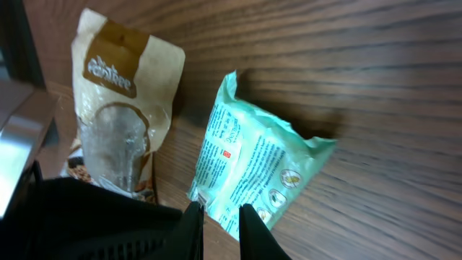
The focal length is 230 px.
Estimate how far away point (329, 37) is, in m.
0.124
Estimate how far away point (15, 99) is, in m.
0.084
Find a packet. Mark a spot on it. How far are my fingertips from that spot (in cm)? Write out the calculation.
Where the fingertips would meet: at (228, 215), depth ≈ 9.5 cm
Packet: at (258, 162), depth ≈ 14.0 cm
Ahead = object depth − fingertip depth = 14.0 − 9.5 = 4.5 cm
Right of the fingertips ≈ 1.8 cm
Down from the fingertips ≈ -1.5 cm
Total distance = √(ahead² + right² + down²) = √(4.5² + 1.8² + (-1.5)²) = 5.1 cm
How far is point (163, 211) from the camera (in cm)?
14.6
